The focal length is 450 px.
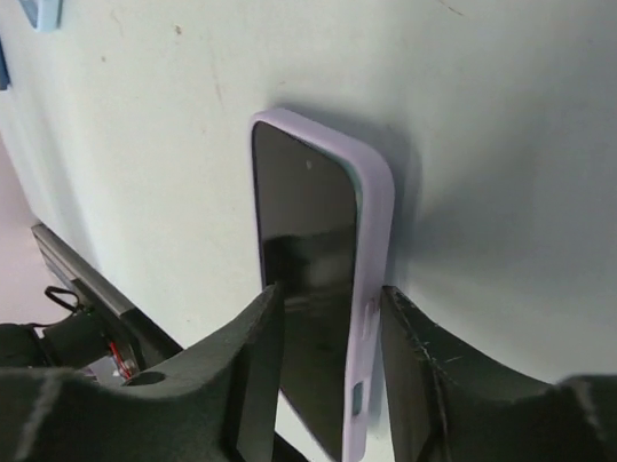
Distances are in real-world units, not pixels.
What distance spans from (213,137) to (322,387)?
127 millimetres

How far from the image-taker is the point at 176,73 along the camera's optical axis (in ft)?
0.739

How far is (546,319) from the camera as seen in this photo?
119 millimetres

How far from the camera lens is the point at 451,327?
0.147 meters

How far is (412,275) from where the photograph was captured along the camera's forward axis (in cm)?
15.2

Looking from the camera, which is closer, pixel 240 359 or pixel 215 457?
pixel 215 457

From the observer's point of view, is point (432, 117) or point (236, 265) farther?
point (236, 265)

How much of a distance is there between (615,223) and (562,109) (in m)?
0.029

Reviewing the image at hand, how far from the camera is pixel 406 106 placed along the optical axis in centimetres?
13.0

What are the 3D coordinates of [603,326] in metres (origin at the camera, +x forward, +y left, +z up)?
(0.108, -0.075, -0.024)

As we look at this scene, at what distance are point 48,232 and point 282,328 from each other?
0.721 m

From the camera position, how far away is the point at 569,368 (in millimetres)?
119

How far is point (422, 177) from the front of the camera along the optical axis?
13.5 cm

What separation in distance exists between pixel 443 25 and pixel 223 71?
10.9 centimetres

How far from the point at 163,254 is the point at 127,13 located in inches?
6.42

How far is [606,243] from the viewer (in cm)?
10.1

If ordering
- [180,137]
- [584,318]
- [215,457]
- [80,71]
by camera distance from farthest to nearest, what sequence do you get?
[80,71] → [180,137] → [584,318] → [215,457]

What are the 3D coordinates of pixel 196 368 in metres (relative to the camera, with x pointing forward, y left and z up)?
(0.080, 0.020, -0.025)

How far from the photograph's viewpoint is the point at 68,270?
2.156ft

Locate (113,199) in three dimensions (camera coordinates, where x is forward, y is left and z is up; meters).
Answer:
(0.378, 0.160, 0.026)

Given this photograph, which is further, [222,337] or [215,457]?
[222,337]

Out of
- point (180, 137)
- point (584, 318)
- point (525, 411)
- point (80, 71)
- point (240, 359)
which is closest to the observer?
point (525, 411)

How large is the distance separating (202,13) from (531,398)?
0.196 metres
